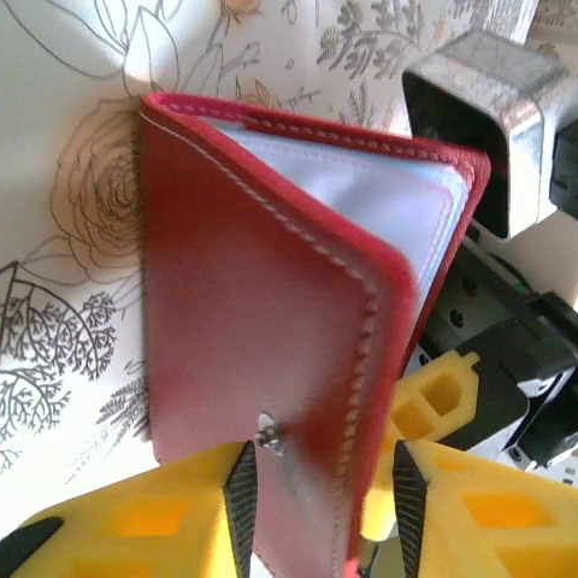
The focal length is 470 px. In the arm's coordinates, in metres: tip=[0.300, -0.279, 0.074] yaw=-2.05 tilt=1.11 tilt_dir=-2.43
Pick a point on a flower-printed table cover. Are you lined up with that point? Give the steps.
Flower-printed table cover: at (39, 385)
Going straight down, the gripper lands at: (107, 352)
Offset right in the image ≈ -0.016 m
Offset up in the image ≈ 0.006 m, ignoring height (the point only appears below the landing spot because of the viewpoint)
Image right, in the arm's axes = (cos(yaw), sin(yaw)) = (cos(-2.05), sin(-2.05)) = (-0.461, -0.887)
Image up, in the arm's axes = (-sin(yaw), cos(yaw)) = (0.887, -0.461)
Move = offset right × image right + offset up × image up = -0.016 × (-0.461, -0.887) + 0.006 × (0.887, -0.461) = (0.013, 0.011) m
Target = tip + move = (0.300, -0.279) + (0.013, 0.011) = (0.313, -0.268) m
Length of the move = √(0.013² + 0.011²) = 0.017 m
Lined up (within 0.02 m)? 0.017 < 0.02, so yes
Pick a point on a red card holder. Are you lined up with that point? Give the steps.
Red card holder: at (304, 235)
Going straight down, the gripper lands at: (107, 352)
Offset right in the image ≈ 0.015 m
Offset up in the image ≈ 0.043 m
Image right, in the arm's axes = (cos(yaw), sin(yaw)) = (cos(-2.05), sin(-2.05)) = (-0.461, -0.887)
Image up, in the arm's axes = (-sin(yaw), cos(yaw)) = (0.887, -0.461)
Move = offset right × image right + offset up × image up = 0.015 × (-0.461, -0.887) + 0.043 × (0.887, -0.461) = (0.031, -0.033) m
Target = tip + move = (0.300, -0.279) + (0.031, -0.033) = (0.331, -0.312) m
Length of the move = √(0.031² + (-0.033)²) = 0.045 m
Lined up (within 0.02 m)? 0.045 ≥ 0.02, so no
